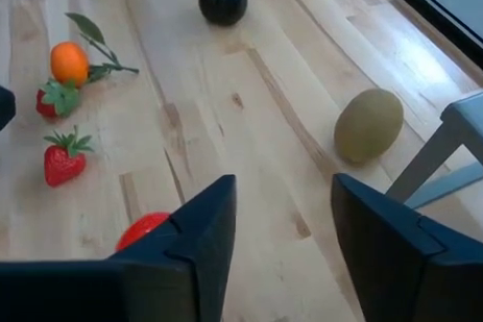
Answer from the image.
In a swap of the brown kiwi at 368,125 and the strawberry at 65,162, is the strawberry at 65,162's trip across the image toward the right or left?
A: right
B: left
A
If the robot's rightward approach in the camera view was meant to end in line with the strawberry at 65,162, which error did it make, overshot or stopped short?
A: stopped short
B: overshot
B
Fill the blank with right or left so the sentence is correct for the camera view: 'The gripper is not to the ___ of the brown kiwi at 368,125.'
A: right
B: left
A
